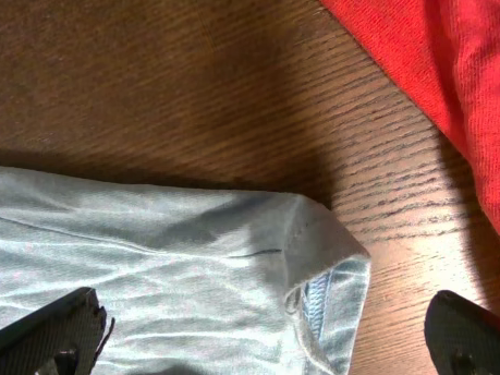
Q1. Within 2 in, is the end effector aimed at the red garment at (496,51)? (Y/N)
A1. N

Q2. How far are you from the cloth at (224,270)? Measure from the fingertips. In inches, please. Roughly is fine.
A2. 2 in

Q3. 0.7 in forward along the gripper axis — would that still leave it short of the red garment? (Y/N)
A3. Y

